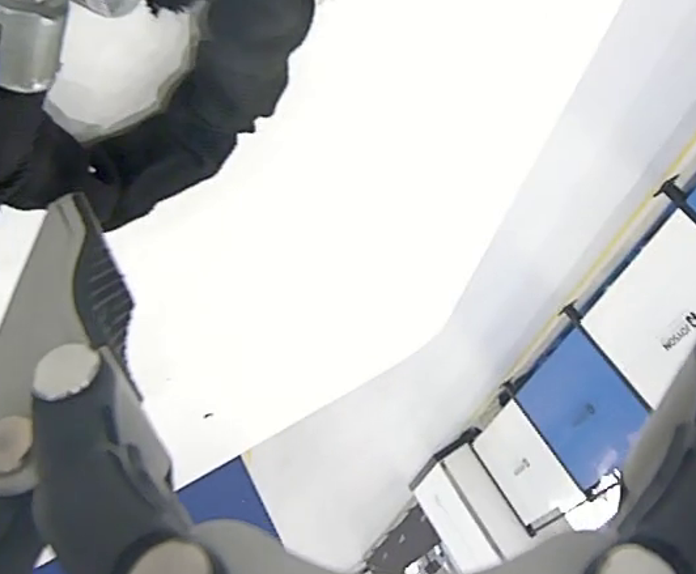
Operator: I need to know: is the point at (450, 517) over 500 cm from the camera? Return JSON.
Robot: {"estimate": true}
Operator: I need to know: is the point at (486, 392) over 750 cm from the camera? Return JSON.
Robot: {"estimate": false}
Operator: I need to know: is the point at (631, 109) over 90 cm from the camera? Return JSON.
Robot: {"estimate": true}
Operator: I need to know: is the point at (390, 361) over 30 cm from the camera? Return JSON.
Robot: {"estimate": true}
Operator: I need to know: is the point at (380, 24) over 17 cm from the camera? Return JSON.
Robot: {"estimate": true}
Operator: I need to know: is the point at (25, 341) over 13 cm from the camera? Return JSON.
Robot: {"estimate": false}
